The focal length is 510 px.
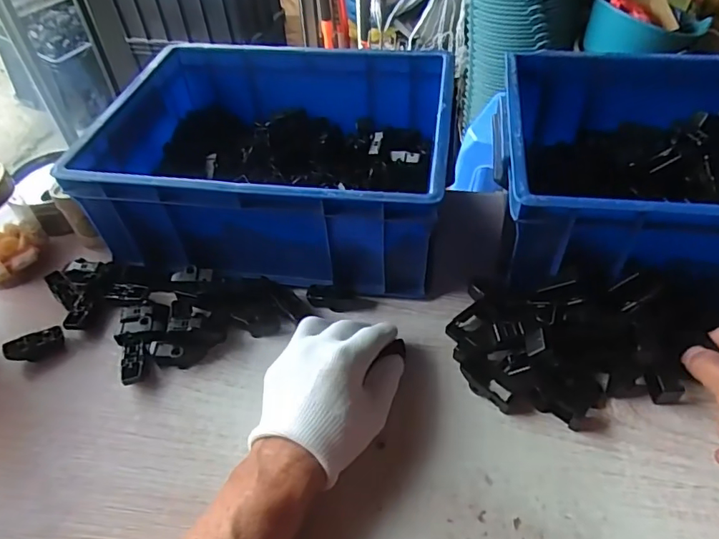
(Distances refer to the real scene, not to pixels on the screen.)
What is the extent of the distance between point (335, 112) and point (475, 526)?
0.47 m

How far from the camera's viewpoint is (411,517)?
36.0cm

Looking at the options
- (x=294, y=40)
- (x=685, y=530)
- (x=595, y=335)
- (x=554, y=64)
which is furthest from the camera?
(x=294, y=40)

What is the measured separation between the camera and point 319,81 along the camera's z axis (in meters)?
0.60

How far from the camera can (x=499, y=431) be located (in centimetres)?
39.8

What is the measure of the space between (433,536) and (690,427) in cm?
21.9

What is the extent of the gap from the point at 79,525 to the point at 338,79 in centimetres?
49.9

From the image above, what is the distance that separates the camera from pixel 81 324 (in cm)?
47.8

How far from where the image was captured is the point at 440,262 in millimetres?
521

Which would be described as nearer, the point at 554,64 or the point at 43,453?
the point at 43,453

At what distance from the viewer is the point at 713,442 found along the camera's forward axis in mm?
386

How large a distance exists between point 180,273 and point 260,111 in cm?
24.7

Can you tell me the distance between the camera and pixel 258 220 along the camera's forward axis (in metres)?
0.45

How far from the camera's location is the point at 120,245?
519mm

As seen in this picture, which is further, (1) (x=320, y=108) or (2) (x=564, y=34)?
(2) (x=564, y=34)

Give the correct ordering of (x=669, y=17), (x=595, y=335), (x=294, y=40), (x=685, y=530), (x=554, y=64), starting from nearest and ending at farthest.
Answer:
(x=685, y=530), (x=595, y=335), (x=554, y=64), (x=669, y=17), (x=294, y=40)

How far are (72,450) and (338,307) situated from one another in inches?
9.82

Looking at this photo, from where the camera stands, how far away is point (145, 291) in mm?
498

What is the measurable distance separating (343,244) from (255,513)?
0.23 meters

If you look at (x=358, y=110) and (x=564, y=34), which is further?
(x=564, y=34)

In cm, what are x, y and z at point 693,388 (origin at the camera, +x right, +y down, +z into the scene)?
(26.4, 9.4, 40.5)

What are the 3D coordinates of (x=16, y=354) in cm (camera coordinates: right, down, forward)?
(-30.4, 7.6, 45.4)

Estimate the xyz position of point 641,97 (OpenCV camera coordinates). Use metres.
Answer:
(0.315, -0.192, 0.573)
